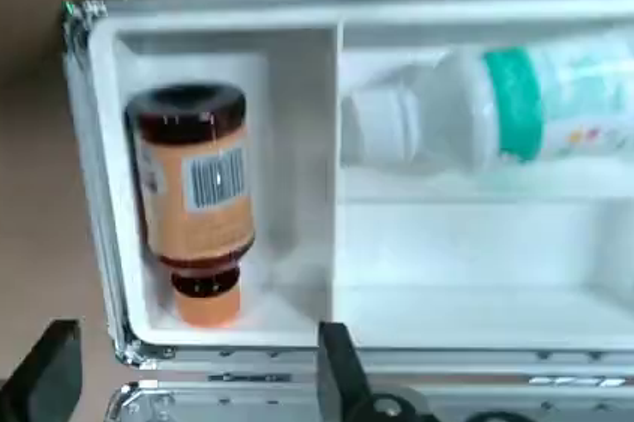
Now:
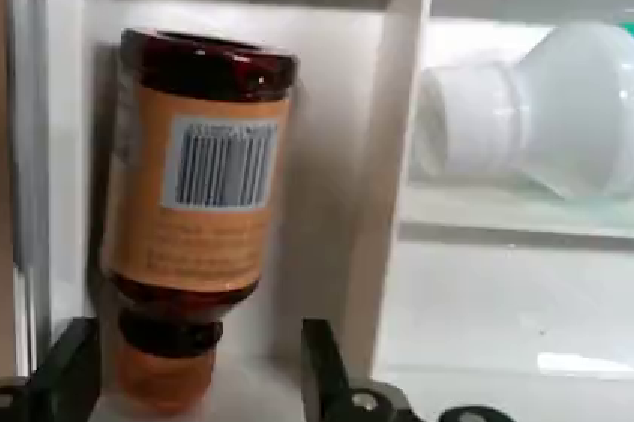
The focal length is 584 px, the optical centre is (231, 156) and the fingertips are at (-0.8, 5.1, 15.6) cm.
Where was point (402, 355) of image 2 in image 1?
[366, 277]
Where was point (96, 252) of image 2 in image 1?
[146, 237]
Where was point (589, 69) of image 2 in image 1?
[455, 93]
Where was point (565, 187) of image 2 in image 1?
[449, 168]
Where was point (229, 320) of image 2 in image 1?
[243, 262]
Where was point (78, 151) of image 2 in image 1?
[123, 165]
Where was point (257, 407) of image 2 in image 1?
[269, 317]
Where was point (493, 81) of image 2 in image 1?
[391, 104]
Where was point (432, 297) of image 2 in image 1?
[375, 237]
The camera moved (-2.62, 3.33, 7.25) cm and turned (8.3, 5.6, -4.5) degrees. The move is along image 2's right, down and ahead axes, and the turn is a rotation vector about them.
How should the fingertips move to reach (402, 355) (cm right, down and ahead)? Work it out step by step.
Match in image 1: (366, 277)
Lens distortion: small
Without the rotation = (366, 277) rotated by (-8.3, -5.6, 4.5) degrees = (298, 374)
Disparity in x = 298 - 402 = -104 px
Pixels from centre = 298 - 231 = 67 px
Depth = (focal length · move right - pixels from centre · move ahead) / disparity = (584 · (-2.62) - 67 · 7.25) / (-104) = (-1530.08 - 485.75) / (-104) = -2015.83 / (-104) = 19.4 cm
Right of the camera = (x - centre x) · depth / focal length = (402 - 231) · 19.4 / 584 = 5.7 cm
Down from the camera = (y - centre y) · depth / focal length = (355 - 156) · 19.4 / 584 = 6.6 cm
From the fingertips = (right, down, depth) - fingertips = (5.7, 6.6, 19.4) - (-0.8, 5.1, 15.6) = (6.5, 1.5, 3.8) cm
Between the fingers? no
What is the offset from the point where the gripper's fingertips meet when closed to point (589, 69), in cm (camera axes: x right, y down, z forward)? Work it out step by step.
Match in image 1: (455, 93)
Lens distortion: small
Without the rotation = (455, 93) rotated by (-8.3, -5.6, 4.5) degrees = (392, 193)
Disparity in x = 392 - 589 = -197 px
Pixels from centre = 392 - 231 = 161 px
Depth = (focal length · move right - pixels from centre · move ahead) / disparity = (584 · (-2.62) - 161 · 7.25) / (-197) = (-1530.08 - 1167.25) / (-197) = -2697.33 / (-197) = 13.7 cm
Right of the camera = (x - centre x) · depth / focal length = (589 - 231) · 13.7 / 584 = 8.4 cm
Down from the camera = (y - centre y) · depth / focal length = (69 - 156) · 13.7 / 584 = -2.0 cm
From the fingertips = (right, down, depth) - fingertips = (8.4, -2.0, 13.7) - (-0.8, 5.1, 15.6) = (9.2, -7.1, -1.9) cm
Between the fingers? no
